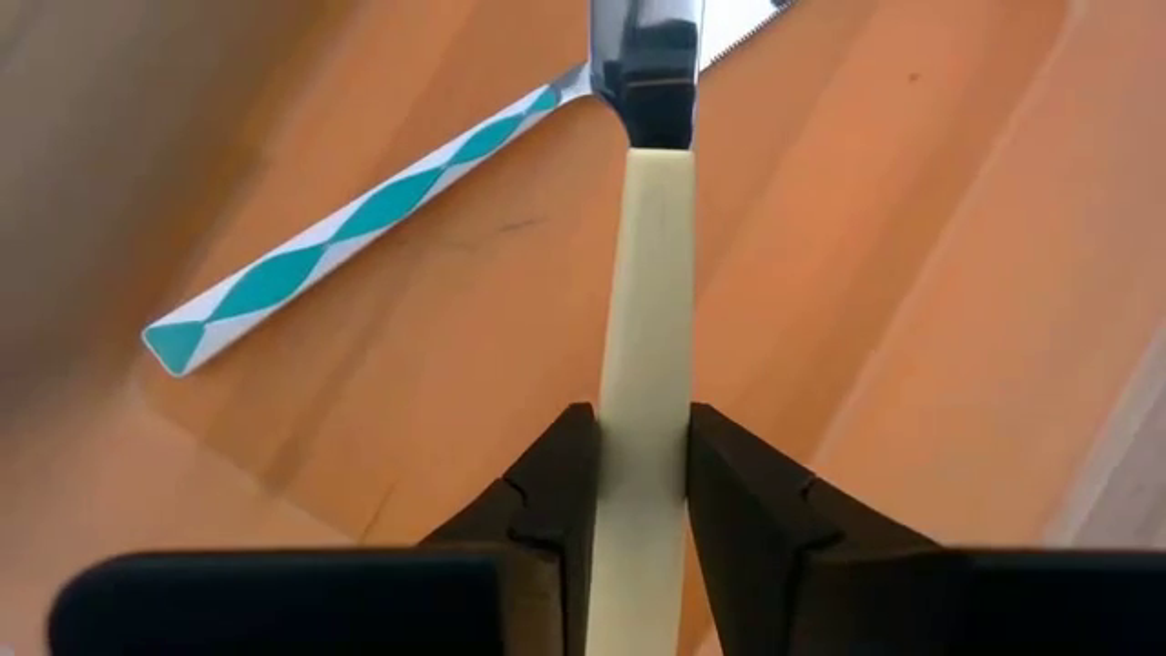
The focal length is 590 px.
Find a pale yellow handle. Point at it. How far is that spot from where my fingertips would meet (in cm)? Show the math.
Where the fingertips would meet: at (642, 437), depth ~ 11.0 cm
Pale yellow handle: at (645, 389), depth ~ 9.5 cm
Forward = object depth - fingertip depth = 9.5 - 11.0 = -1.5 cm
Right of the fingertips ~ -0.1 cm
Down from the fingertips ~ -1.0 cm
Distance = sqrt(forward**2 + right**2 + down**2) = sqrt((-1.5)**2 + (-0.1)**2 + (-1.0)**2) = 1.8 cm
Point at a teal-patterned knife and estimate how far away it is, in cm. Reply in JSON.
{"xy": [212, 319], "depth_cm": 14.3}
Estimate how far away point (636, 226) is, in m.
0.093
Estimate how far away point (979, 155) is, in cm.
15.8
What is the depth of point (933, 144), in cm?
15.8
